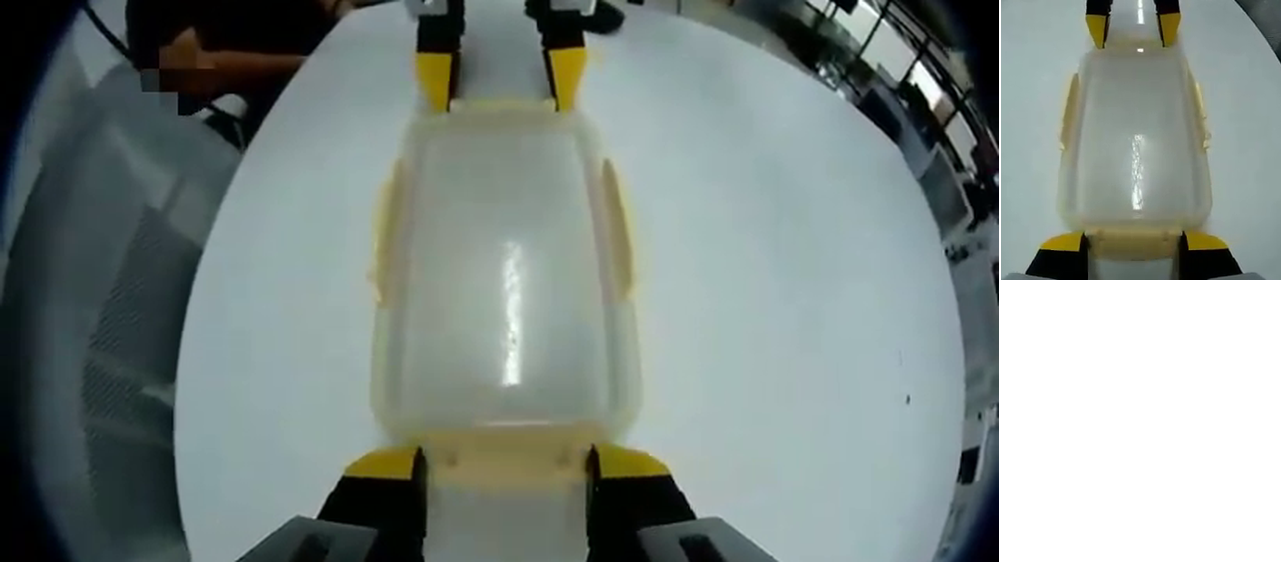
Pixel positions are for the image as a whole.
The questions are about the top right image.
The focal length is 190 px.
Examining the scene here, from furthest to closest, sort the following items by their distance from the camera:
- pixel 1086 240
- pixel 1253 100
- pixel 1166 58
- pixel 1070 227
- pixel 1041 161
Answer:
pixel 1166 58 → pixel 1253 100 → pixel 1041 161 → pixel 1070 227 → pixel 1086 240

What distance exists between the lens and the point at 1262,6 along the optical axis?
0.263m

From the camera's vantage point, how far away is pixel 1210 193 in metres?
0.135

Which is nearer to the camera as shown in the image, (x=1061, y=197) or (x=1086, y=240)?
(x=1086, y=240)

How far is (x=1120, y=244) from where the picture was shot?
105 millimetres

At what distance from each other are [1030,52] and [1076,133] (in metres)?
0.155

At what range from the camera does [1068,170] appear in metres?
0.141

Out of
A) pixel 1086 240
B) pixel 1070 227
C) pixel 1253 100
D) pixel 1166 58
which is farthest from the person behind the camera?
pixel 1166 58

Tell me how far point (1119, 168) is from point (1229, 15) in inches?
12.23

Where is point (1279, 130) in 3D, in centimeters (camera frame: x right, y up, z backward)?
(14.1, 1.0, -15.8)

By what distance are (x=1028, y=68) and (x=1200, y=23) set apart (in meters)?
0.238

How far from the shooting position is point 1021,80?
0.185 m

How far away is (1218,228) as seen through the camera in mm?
123

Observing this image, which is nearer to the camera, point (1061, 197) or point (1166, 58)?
point (1061, 197)

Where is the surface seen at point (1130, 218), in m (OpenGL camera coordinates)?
(-0.007, -0.052, -0.120)

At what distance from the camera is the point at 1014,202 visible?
0.130m

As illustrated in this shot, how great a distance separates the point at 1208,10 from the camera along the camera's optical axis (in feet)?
0.830

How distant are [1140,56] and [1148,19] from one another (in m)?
0.087

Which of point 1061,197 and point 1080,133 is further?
point 1080,133

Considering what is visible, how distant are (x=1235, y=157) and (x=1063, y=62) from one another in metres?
0.202

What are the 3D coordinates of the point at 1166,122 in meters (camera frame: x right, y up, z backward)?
(0.021, 0.014, -0.156)

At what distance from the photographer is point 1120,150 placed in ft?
0.476

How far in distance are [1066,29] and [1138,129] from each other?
0.194 meters
